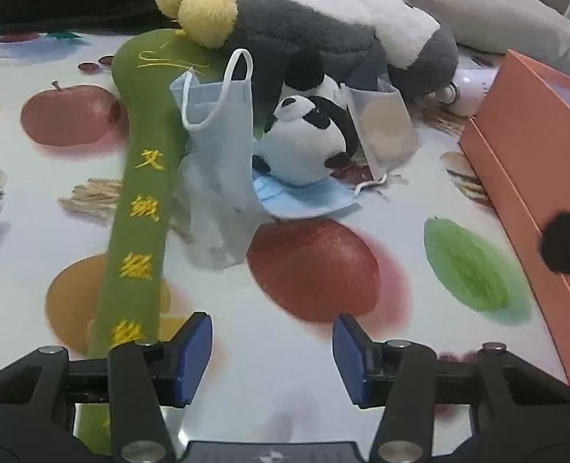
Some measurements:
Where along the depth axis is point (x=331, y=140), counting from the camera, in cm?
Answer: 28.2 cm
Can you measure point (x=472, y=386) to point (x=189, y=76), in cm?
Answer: 23.3 cm
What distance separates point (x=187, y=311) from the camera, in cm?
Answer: 22.4 cm
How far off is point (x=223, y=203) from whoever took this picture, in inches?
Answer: 10.0 in
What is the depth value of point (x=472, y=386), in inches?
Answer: 3.6 in
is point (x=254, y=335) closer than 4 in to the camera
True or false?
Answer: False
